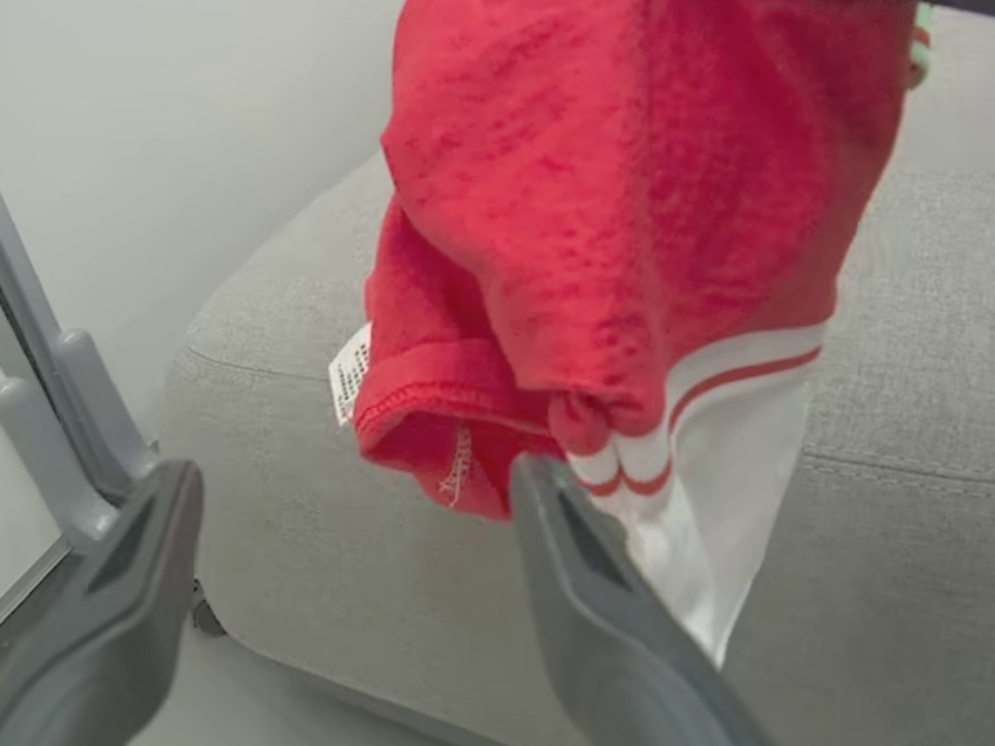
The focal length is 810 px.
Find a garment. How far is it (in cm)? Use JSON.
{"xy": [640, 130], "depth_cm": 15.3}
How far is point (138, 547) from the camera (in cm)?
9.0
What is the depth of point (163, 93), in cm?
79.4
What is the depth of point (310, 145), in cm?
101.9
